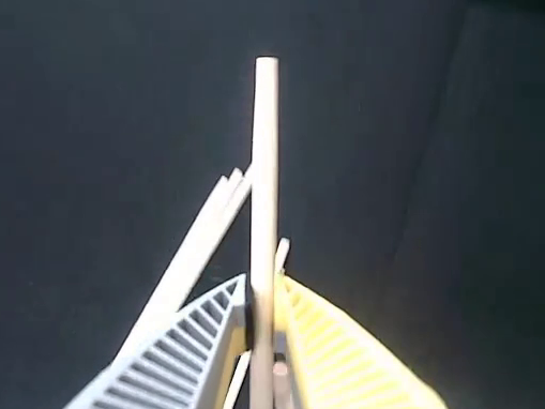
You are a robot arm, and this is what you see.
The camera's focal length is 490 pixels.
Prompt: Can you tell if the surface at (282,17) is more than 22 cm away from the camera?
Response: yes

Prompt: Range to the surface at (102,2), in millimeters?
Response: Estimated at 342 mm.

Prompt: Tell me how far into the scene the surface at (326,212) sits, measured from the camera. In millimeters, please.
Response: Roughly 297 mm.

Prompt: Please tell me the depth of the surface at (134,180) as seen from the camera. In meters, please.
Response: Somewhere near 0.310 m.

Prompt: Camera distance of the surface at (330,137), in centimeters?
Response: It's about 30.9 cm away.

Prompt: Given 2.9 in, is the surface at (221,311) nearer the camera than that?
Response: no

